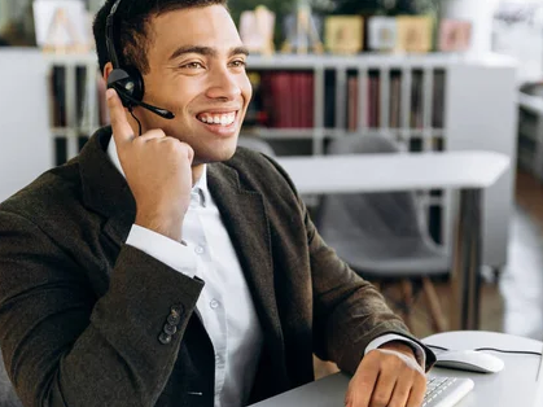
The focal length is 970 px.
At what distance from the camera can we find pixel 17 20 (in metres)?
9.95

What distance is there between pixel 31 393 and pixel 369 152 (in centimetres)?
287

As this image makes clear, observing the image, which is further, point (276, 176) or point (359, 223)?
point (359, 223)

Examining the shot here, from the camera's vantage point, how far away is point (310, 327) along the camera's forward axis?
5.53 ft

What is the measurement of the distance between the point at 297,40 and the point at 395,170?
1918mm

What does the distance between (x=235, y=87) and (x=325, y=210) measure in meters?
2.35

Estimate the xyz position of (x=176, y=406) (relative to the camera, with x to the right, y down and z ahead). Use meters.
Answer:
(-0.14, 0.30, 1.47)

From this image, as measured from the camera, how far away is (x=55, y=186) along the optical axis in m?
1.47

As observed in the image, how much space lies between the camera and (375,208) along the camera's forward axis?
383 centimetres

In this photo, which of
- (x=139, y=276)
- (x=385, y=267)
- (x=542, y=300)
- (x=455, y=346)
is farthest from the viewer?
(x=542, y=300)

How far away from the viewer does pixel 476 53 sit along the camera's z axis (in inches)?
252

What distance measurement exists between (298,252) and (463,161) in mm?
2296

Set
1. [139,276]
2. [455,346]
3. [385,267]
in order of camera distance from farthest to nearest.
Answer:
[385,267], [455,346], [139,276]

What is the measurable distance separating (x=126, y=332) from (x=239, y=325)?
1.17ft

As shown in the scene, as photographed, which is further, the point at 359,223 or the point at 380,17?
the point at 380,17

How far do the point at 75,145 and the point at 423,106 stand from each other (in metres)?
1.87

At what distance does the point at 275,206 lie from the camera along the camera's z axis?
5.67ft

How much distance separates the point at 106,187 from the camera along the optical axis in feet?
4.86

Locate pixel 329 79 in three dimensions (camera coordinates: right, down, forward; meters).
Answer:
(0.31, -0.67, 5.23)

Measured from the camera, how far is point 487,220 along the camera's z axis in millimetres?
5104

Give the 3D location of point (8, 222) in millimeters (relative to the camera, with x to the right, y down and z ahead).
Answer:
(-369, 26, 1382)

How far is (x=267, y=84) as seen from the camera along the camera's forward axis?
5.21 meters

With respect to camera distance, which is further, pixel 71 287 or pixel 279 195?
pixel 279 195
